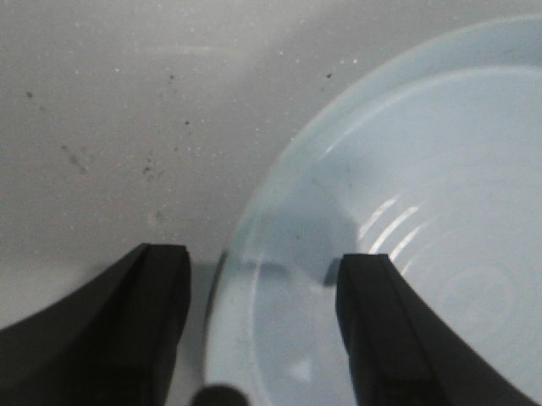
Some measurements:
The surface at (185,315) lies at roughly 4 inches from the camera.
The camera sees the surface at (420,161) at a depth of 5 inches.
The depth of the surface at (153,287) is 4 inches.
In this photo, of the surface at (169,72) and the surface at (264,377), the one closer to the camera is the surface at (169,72).
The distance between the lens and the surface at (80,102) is 5 inches.
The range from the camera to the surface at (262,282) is 5 inches.
